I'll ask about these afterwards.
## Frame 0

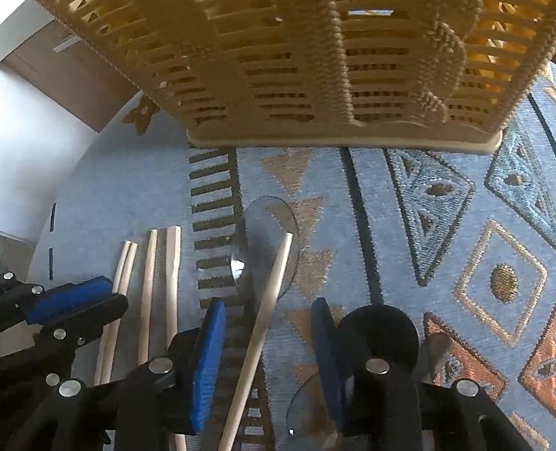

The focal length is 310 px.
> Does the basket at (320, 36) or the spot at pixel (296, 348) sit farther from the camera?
The spot at pixel (296, 348).
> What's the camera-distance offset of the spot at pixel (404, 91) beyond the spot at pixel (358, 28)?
Roughly 2.8 cm.
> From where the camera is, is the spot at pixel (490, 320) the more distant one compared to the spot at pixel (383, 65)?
Yes.
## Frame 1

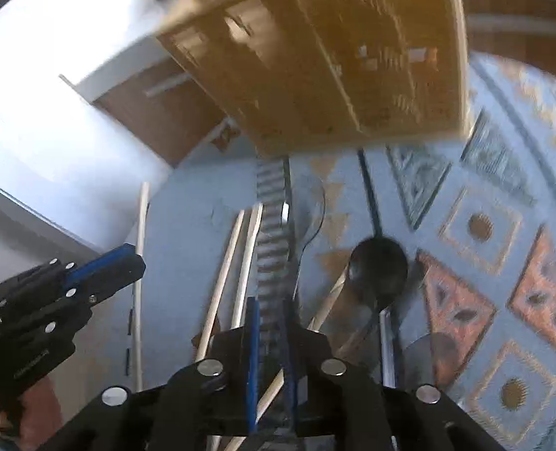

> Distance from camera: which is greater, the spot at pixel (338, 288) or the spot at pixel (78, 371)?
The spot at pixel (78, 371).
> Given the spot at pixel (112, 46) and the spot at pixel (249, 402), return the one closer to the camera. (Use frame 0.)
The spot at pixel (112, 46).
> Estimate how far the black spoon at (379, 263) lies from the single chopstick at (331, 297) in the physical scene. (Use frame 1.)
Roughly 3.8 cm.
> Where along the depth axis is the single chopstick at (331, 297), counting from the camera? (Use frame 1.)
Roughly 19.5 cm.
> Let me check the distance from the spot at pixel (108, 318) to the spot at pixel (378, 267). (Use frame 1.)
Roughly 28.0 cm.
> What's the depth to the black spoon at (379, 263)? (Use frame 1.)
Roughly 19.1 cm.
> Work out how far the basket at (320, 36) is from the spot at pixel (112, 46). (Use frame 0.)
Roughly 7.9 cm.
